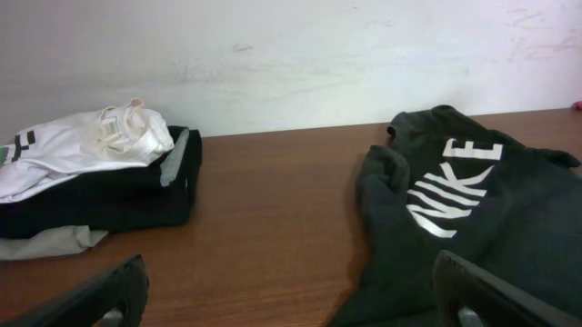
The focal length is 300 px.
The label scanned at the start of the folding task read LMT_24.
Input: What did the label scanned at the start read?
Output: LMT_24
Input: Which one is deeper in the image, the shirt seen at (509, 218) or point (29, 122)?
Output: Point (29, 122).
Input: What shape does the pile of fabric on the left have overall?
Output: A roughly rectangular stack
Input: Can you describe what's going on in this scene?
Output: A brown wooden surface stands against a pale, scuffed wall. A stack of folded dark and light fabric sits on the left, and a dark garment with white lettering lies loosely on the right. Dark gripper tips show at the bottom corners.
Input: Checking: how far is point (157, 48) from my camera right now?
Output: Approx. 0.54 m.
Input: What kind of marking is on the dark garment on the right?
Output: It has large white lettering printed on it.
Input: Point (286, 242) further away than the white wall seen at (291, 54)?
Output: No.
